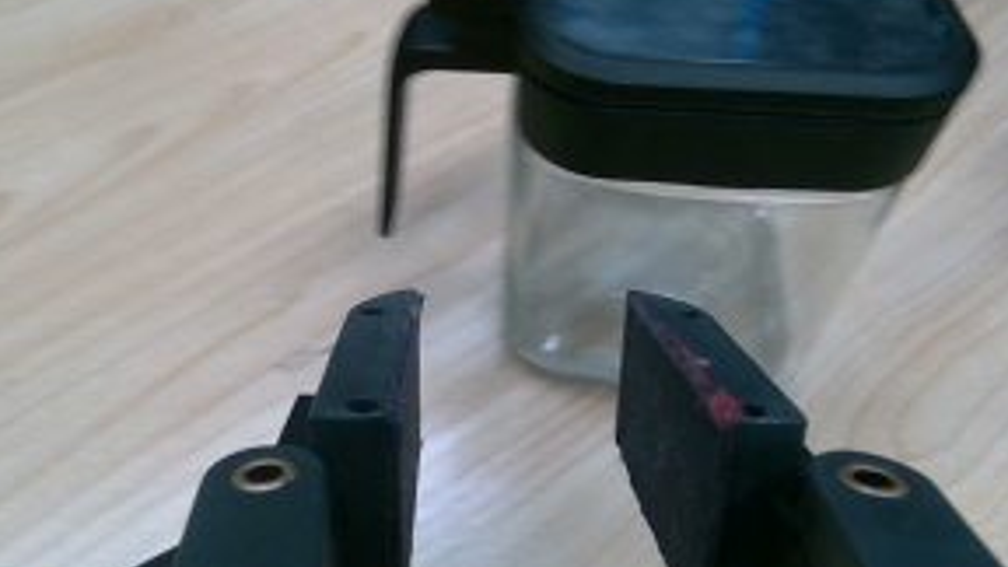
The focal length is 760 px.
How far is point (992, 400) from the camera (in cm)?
17.8
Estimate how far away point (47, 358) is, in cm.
19.3
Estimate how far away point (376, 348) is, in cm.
9.0
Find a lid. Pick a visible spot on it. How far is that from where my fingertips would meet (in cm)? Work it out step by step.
Where the fingertips would meet: pixel (513, 362), depth ≈ 11.4 cm
Lid: pixel (719, 29), depth ≈ 12.8 cm
Forward = object depth - fingertip depth = 12.8 - 11.4 = 1.4 cm
Right of the fingertips ≈ 3.6 cm
Down from the fingertips ≈ -5.5 cm
Distance = √(forward² + right² + down²) = √(1.4² + 3.6² + (-5.5)²) = 6.7 cm
